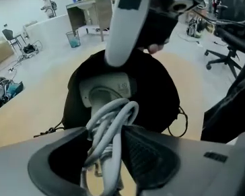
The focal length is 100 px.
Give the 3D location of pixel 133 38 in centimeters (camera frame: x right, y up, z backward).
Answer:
(1.1, 5.1, -8.0)

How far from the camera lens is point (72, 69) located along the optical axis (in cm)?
31.9

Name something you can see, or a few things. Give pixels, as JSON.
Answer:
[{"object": "hair dryer", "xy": [107, 91]}, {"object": "coiled grey cord", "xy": [107, 139]}]

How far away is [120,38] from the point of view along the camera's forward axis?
0.079m

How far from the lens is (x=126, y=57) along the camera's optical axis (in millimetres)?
92

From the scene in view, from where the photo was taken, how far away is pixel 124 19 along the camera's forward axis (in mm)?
69

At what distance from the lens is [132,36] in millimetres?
79

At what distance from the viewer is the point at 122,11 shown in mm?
65

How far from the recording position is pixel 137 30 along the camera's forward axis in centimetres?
7.6

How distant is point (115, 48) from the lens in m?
0.085
